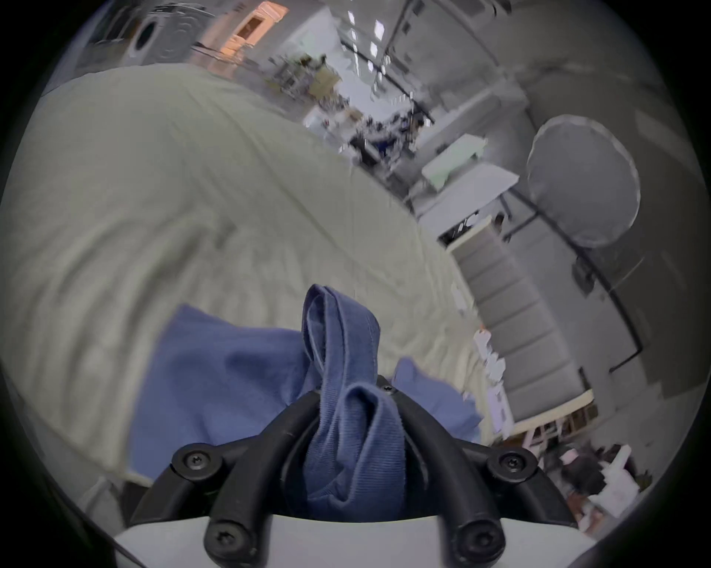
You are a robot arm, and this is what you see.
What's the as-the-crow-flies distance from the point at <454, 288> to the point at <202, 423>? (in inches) About 37.3 inches.
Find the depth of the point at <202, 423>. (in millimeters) About 101 millimeters.
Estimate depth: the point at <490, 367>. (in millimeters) About 653 millimeters.
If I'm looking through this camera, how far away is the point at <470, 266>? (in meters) About 1.126 meters.
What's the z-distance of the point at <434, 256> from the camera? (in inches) About 36.6 inches.
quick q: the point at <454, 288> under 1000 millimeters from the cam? Yes.
